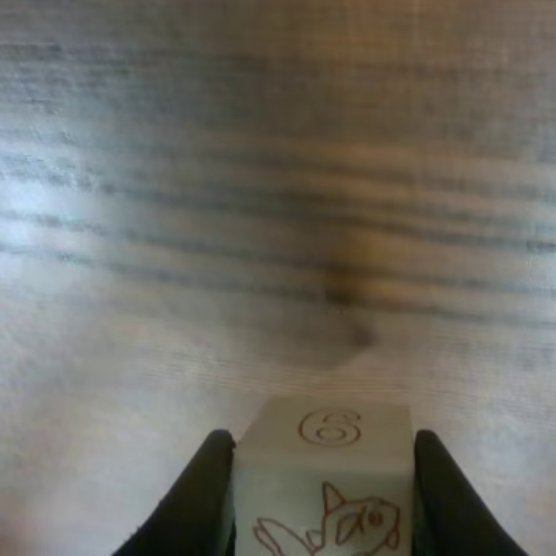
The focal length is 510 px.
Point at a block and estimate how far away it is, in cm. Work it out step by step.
Pixel: (323, 451)
Endpoints: (232, 476), (412, 476)
Apparent span = 412 - 232 = 180 px
Actual span ≈ 2.7 cm
Depth = focal length * actual span / apparent span = 510 * 2.7 / 180 = 7.7 cm
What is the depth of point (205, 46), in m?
0.076
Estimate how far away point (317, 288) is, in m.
0.106
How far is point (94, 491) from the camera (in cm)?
20.6
